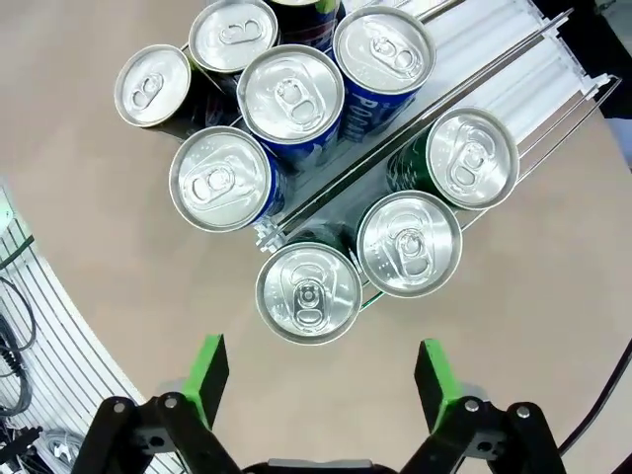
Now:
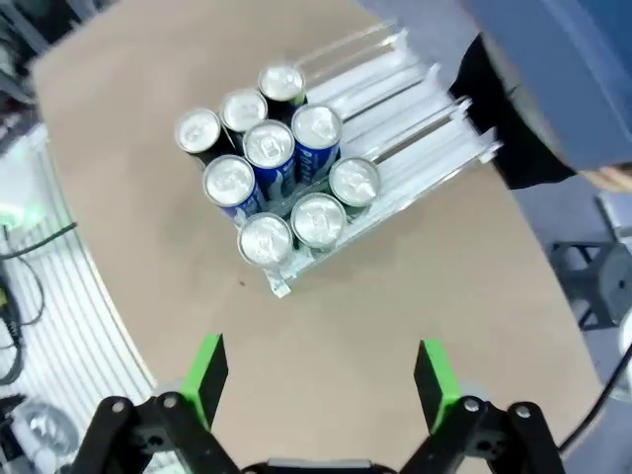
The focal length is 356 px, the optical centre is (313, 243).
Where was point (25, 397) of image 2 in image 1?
[42, 427]
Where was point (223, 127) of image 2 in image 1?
[199, 69]
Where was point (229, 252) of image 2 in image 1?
[244, 257]
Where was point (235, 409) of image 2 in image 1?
[280, 453]
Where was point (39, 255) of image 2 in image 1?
[16, 266]
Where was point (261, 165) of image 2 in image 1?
[281, 138]
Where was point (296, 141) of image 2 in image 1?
[347, 81]
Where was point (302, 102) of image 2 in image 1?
[337, 7]
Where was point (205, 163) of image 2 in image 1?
[178, 139]
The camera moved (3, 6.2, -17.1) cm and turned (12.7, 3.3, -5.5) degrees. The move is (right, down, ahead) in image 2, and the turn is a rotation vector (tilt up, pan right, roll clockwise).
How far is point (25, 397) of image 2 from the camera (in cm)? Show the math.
In image 1: (42, 427)
Lens distortion: too large to triangulate
Depth by eye ~ 51.3 cm
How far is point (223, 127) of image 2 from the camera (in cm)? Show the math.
In image 1: (199, 69)
Lens distortion: too large to triangulate
Depth by eye ~ 37.1 cm
